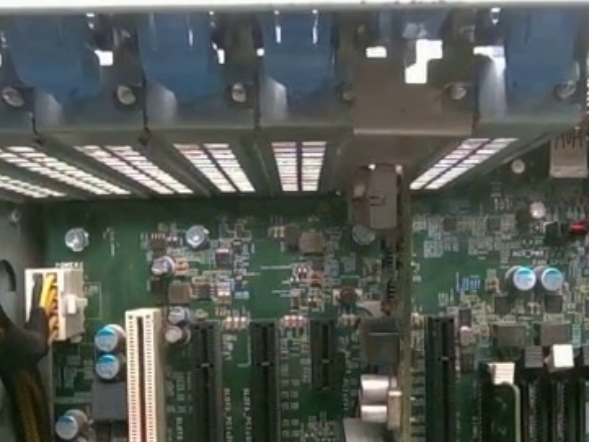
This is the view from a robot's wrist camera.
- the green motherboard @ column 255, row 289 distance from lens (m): 0.227
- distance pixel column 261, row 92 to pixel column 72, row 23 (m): 0.033
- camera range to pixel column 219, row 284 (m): 0.227
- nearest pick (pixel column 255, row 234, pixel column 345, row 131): pixel column 345, row 131
